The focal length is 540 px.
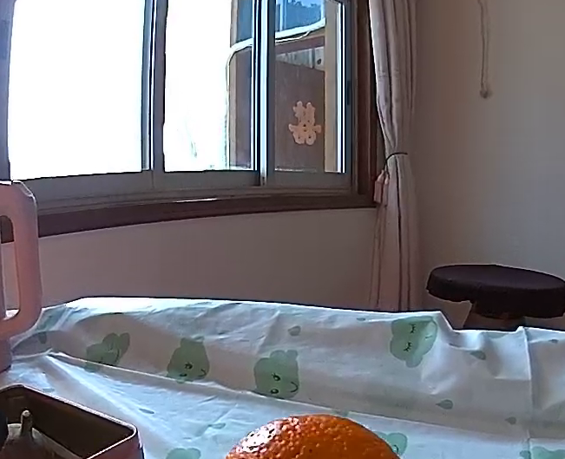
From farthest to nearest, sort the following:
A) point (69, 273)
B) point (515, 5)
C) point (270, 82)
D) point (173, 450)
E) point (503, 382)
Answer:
point (515, 5) → point (270, 82) → point (69, 273) → point (503, 382) → point (173, 450)

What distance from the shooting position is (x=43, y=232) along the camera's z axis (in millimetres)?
1308

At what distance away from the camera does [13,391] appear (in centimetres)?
35.4

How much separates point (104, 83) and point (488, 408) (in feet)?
4.896

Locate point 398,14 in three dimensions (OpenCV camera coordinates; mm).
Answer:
(528, -1055, 2373)

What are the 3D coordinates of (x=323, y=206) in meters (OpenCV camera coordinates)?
(0.168, -0.095, 2.220)

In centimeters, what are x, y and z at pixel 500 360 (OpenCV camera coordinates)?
(18.2, 10.4, 40.8)

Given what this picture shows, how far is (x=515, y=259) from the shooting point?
2384 mm

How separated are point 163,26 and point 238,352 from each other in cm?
146.2

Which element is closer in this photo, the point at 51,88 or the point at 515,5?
the point at 51,88

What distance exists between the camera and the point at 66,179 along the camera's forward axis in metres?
1.415

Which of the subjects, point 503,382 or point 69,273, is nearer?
point 503,382

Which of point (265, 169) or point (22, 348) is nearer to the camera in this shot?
point (22, 348)

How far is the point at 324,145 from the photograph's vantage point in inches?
97.13

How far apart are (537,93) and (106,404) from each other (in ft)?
8.069

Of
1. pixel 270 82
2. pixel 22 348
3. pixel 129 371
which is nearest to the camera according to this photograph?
pixel 129 371

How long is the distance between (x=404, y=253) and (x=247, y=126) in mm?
950

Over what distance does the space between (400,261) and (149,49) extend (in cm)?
145.6

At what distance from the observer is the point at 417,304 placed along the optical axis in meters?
2.502

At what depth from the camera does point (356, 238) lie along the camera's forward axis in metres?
2.411

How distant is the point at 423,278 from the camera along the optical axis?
2.565 meters

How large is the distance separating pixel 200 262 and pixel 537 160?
5.374 feet

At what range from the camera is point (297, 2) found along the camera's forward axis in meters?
2.253
